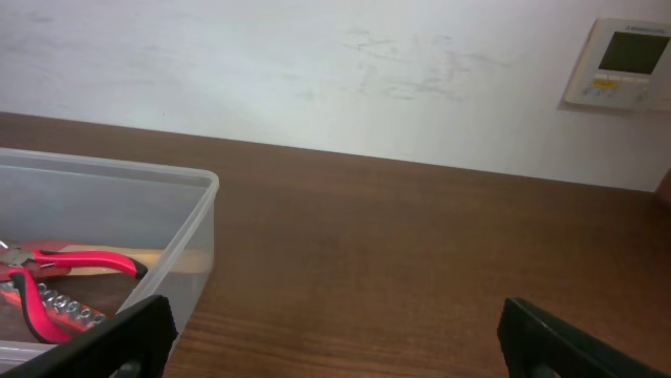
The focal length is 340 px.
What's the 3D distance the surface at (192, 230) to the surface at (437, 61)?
Approx. 46.7 cm.
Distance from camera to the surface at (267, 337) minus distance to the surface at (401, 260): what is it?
Approx. -10.1 cm.
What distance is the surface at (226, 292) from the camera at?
Approx. 31.7 cm.
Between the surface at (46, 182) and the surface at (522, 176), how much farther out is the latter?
Approx. 30.6 cm.
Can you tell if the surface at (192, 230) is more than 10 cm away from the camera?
Yes.
